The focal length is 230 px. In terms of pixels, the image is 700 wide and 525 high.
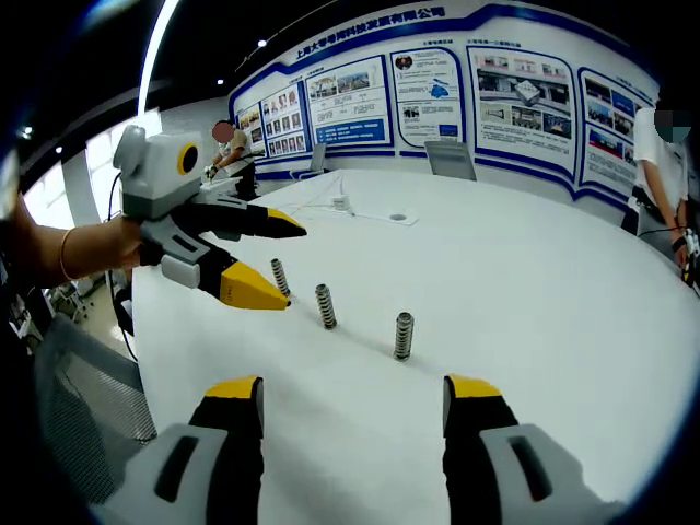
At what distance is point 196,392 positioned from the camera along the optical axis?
19.0 cm

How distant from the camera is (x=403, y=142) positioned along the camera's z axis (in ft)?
6.734

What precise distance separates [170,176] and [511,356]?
1.174 ft

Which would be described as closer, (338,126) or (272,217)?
(272,217)

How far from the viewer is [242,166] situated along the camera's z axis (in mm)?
2166

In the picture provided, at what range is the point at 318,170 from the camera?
2.674 meters

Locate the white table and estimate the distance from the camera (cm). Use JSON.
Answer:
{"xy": [525, 283], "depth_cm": 28.6}

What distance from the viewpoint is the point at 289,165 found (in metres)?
3.278

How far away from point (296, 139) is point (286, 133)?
0.867 ft

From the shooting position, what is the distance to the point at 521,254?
355 mm

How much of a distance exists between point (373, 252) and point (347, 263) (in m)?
0.055

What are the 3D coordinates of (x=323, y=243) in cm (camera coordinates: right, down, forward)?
(-6.3, -5.4, 46.1)

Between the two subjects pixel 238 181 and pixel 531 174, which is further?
pixel 238 181

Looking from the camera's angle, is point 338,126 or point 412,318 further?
point 338,126

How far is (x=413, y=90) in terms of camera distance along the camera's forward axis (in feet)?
5.370

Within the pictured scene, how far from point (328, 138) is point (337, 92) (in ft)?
2.073

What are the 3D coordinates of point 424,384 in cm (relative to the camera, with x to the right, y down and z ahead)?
(6.7, 10.8, 19.1)

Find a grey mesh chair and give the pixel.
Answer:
[78,415]

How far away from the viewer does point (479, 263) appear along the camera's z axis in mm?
347
